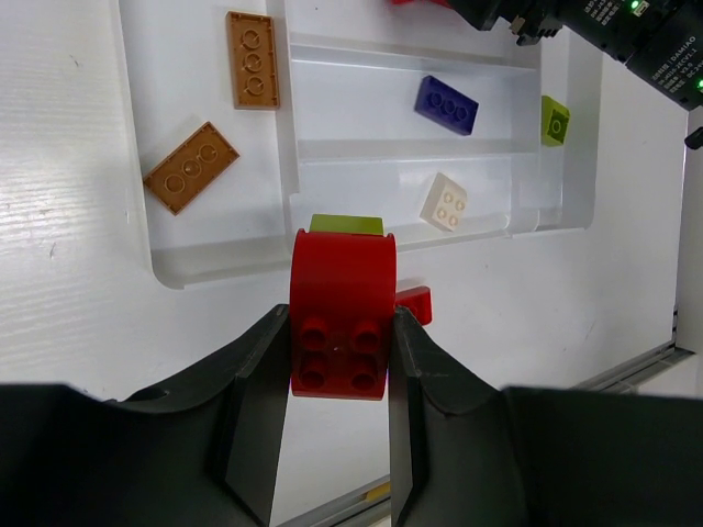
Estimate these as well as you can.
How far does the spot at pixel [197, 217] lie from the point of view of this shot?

0.316 meters or so.

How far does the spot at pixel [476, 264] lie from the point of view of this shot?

0.463 meters or so.

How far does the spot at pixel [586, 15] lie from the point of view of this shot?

0.262 meters or so.

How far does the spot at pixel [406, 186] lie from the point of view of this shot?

0.400 meters or so.

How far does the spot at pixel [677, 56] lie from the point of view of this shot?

0.247 meters or so.

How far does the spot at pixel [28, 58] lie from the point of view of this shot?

0.257 meters or so.

